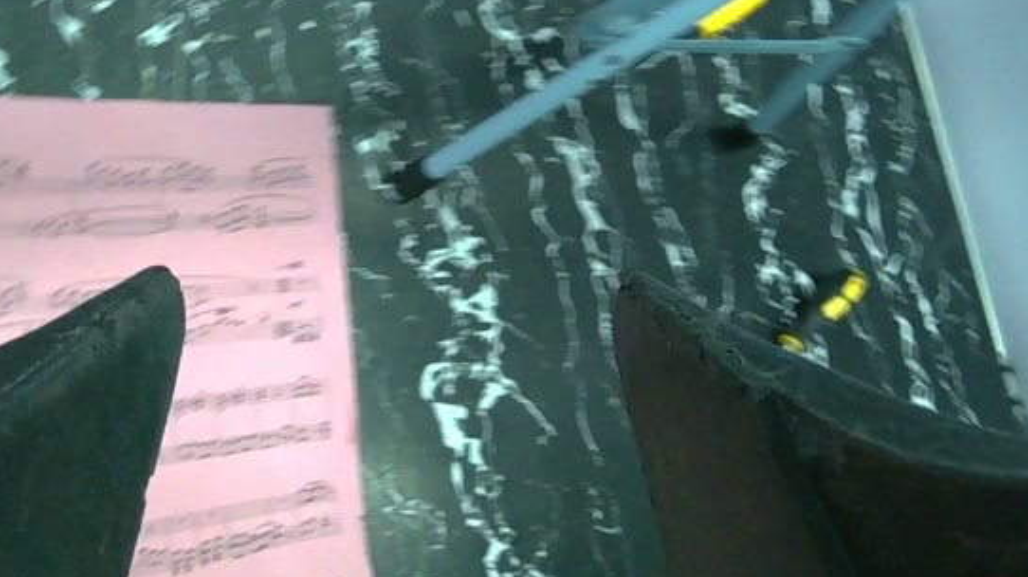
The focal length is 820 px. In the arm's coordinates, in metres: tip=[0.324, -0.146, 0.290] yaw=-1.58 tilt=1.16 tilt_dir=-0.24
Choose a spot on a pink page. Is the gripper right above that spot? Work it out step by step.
Pink page: at (35, 183)
Where the gripper would land: (133, 336)
Offset right in the picture ≈ -0.050 m
Offset up in the picture ≈ 0.070 m
Picture right, in the arm's axes = (cos(yaw), sin(yaw)) = (cos(-1.58), sin(-1.58)) = (-0.009, -1.000)
Picture up, in the arm's axes = (-sin(yaw), cos(yaw)) = (1.000, -0.009)
Move = offset right × picture right + offset up × picture up = -0.050 × (-0.009, -1.000) + 0.070 × (1.000, -0.009) = (0.070, 0.049) m
Target = tip + move = (0.324, -0.146) + (0.070, 0.049) = (0.394, -0.097) m
Distance to move = √(0.070² + 0.049²) = 0.085 m
Lined up (within 0.02 m)? 0.085 ≥ 0.02, so no
